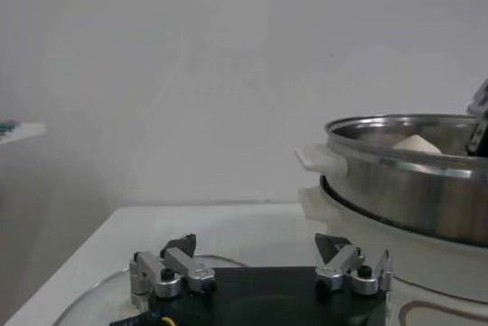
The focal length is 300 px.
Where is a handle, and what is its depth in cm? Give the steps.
Position in the image: (320, 159)
Opposite edges: (298, 156), (346, 161)
Size in the image = √((346 − 298)² + (161 − 156)²) = 48 px
Actual size ≈ 5.6 cm
Distance from the camera = focal length × actual size ÷ size in the image = 300 × 5.6 ÷ 48 = 35.0 cm
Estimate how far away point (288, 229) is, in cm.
58.3
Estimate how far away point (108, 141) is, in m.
0.67
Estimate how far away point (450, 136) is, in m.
0.44
